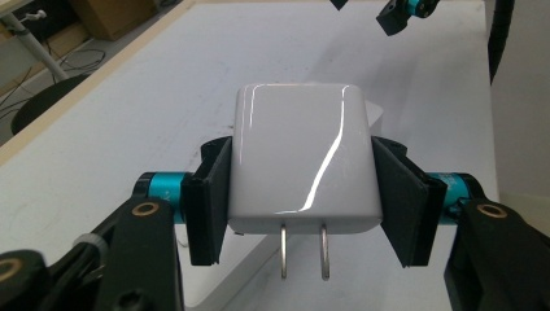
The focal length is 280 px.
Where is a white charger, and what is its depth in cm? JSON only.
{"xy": [304, 189], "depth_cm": 7.6}
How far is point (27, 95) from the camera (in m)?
1.86
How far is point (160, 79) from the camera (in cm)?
40.3
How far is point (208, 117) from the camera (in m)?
0.33
